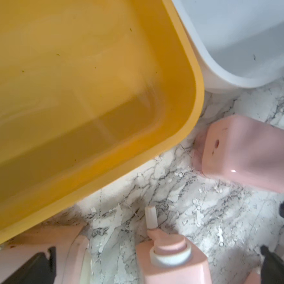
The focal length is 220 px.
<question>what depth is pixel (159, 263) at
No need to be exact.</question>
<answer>Close to 7 inches.</answer>
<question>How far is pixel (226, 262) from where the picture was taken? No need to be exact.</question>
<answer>Depth: 10 inches.</answer>
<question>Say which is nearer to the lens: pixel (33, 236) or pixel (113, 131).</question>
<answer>Going with pixel (33, 236).</answer>
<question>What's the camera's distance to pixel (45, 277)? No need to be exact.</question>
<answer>4 inches.</answer>
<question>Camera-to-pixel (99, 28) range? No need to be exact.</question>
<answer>Its depth is about 10 inches.</answer>
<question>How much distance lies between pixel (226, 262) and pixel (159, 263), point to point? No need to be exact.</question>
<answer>The distance is about 5 inches.</answer>
